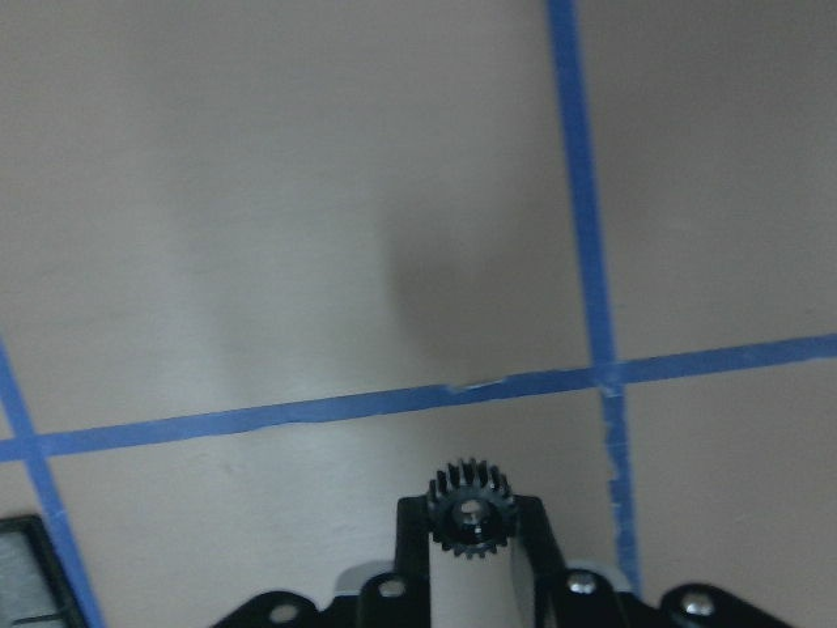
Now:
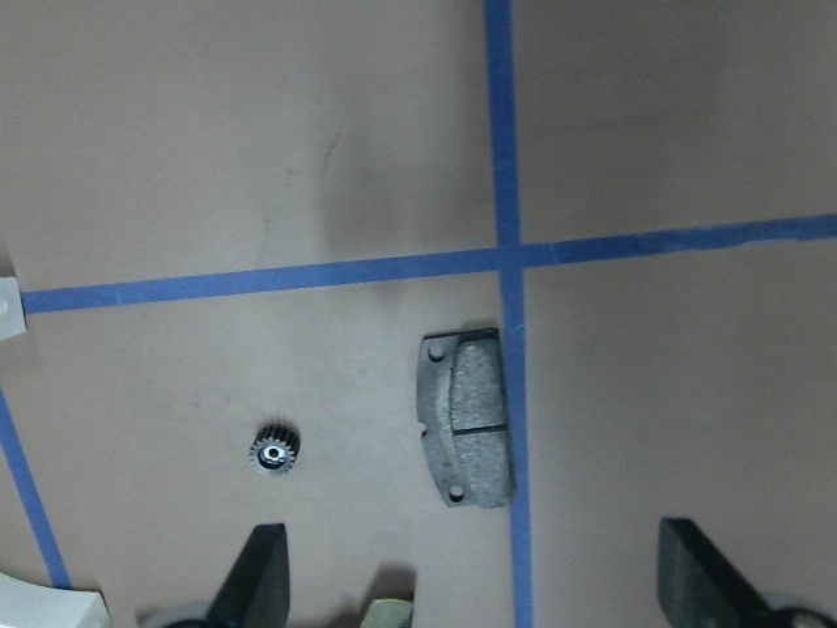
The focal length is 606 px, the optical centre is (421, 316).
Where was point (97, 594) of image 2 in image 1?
out of view
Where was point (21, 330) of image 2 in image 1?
out of view
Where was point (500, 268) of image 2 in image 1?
[21, 459]
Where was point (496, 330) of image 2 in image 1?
[28, 520]
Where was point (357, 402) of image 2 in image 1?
out of view
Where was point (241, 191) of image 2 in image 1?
out of view
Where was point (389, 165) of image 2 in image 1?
out of view
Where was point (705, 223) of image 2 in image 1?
[216, 408]
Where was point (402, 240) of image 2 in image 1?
out of view
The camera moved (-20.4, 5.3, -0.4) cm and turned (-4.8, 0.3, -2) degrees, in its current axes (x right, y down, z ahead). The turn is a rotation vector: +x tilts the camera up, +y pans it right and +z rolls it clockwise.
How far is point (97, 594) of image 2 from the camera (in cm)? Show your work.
In image 1: out of view, so can't triangulate
Estimated depth ~ 32.0 cm
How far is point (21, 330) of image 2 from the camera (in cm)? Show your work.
In image 1: out of view, so can't triangulate
Estimated depth ~ 26.8 cm
